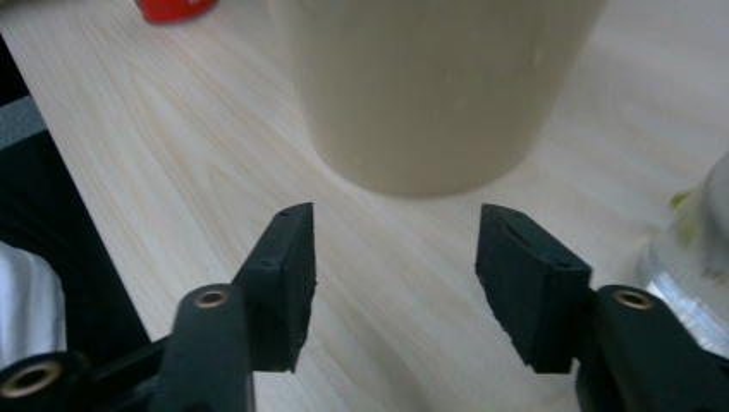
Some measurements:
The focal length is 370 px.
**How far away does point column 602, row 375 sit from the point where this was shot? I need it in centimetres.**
6.4 cm

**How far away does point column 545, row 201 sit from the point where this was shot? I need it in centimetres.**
17.7 cm

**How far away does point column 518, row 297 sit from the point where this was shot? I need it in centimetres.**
8.2 cm

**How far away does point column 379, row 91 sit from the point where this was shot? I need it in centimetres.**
13.8 cm

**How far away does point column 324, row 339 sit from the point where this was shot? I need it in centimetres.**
15.3 cm

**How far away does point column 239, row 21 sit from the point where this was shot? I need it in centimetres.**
30.2 cm

